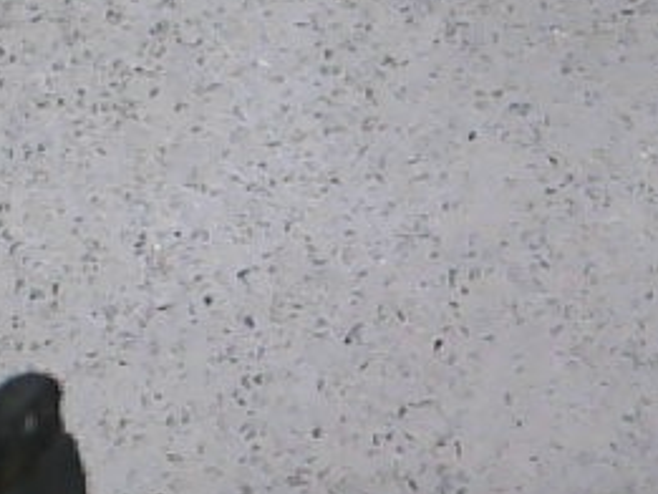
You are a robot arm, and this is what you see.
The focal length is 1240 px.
Report the depth value at the spot at pixel (16,172). In cm, please.
28.6 centimeters
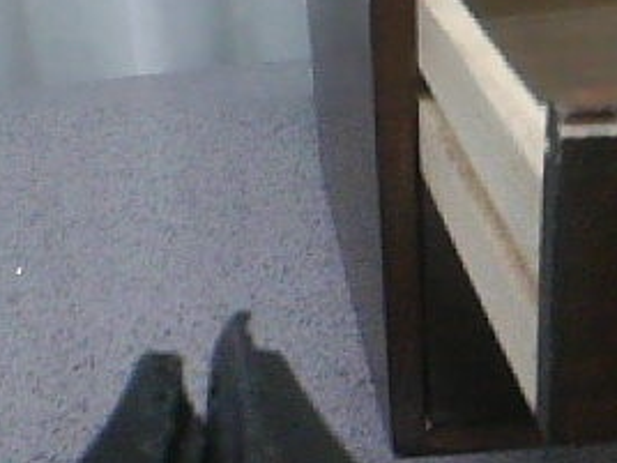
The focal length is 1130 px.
Report the depth value at the spot at pixel (47,399). In cm, please.
46.3 centimeters
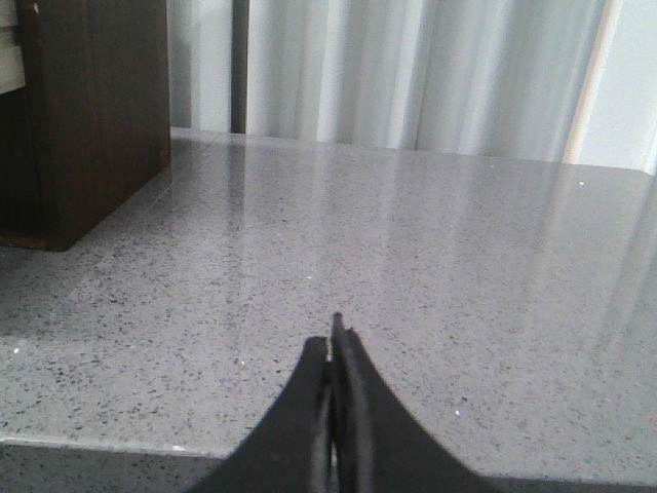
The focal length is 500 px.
Report the depth value at the spot at pixel (258,445). In cm, please.
7.2 centimeters
